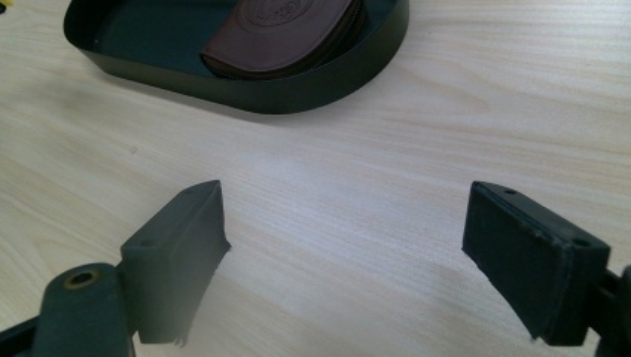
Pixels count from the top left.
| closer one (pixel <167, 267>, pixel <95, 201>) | pixel <167, 267> |
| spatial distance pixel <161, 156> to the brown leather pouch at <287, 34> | 113 millimetres |
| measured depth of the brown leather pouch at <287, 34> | 186 millimetres |
